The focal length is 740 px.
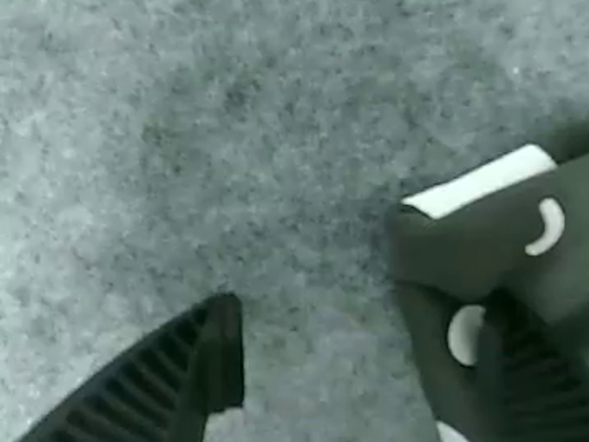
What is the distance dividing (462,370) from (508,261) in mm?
19

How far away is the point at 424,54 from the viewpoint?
0.12 meters

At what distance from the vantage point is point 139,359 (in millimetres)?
107

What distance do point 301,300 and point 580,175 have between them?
0.05 m

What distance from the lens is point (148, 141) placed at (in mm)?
123

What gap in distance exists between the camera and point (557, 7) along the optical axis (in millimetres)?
118

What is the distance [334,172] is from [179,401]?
0.04 metres

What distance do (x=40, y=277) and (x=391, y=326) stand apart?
0.201ft

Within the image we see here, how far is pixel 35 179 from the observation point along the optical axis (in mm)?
124

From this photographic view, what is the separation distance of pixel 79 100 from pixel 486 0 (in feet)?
0.23

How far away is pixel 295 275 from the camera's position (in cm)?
12.7

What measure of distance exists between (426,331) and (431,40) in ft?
0.15

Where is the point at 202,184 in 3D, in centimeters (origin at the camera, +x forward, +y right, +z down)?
(12.4, -1.6, -0.6)

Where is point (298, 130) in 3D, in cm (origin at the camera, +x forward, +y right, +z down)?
(12.2, 0.1, -1.5)

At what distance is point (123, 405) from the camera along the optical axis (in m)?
0.10

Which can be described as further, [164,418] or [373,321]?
[373,321]

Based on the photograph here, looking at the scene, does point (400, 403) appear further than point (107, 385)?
Yes

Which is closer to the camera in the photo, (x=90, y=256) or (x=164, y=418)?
(x=164, y=418)

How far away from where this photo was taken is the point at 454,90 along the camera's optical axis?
0.396 feet

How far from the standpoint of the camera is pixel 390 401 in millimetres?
131

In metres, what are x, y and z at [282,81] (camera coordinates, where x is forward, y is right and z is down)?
(0.121, -0.002, -0.023)
